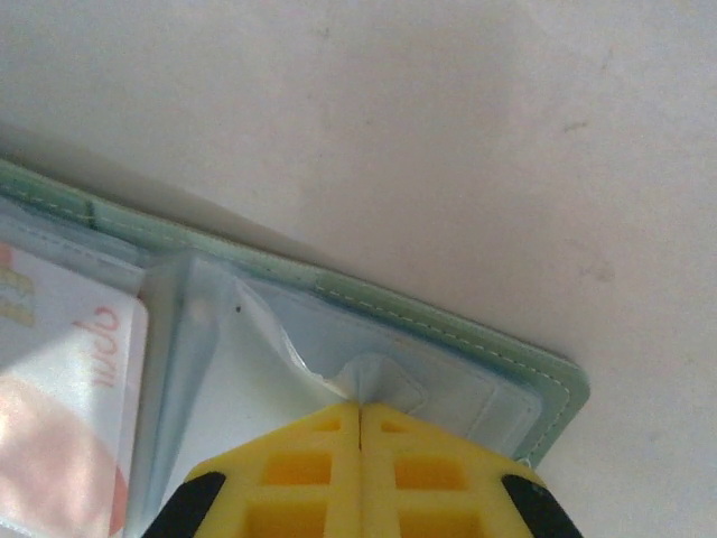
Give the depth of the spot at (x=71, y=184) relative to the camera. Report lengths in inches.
Roughly 3.5 in from the viewpoint.
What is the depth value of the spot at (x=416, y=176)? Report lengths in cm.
Roughly 7.9 cm.
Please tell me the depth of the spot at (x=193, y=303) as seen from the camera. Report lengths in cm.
Around 9.1 cm.
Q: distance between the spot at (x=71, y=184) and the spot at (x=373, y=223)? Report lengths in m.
My estimate is 0.062 m.
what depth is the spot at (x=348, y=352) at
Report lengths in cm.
Estimated at 9.0 cm.
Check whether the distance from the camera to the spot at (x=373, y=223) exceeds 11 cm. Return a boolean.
False
